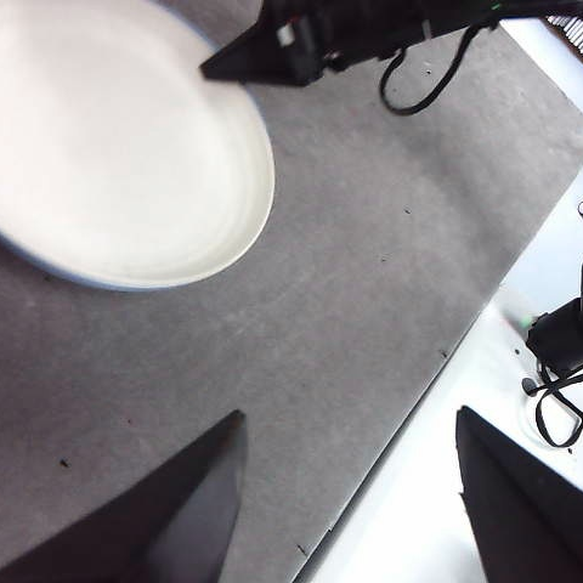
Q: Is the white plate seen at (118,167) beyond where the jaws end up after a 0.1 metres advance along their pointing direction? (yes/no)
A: yes
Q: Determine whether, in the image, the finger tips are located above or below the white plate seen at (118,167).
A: below
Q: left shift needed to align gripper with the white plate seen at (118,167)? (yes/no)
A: yes
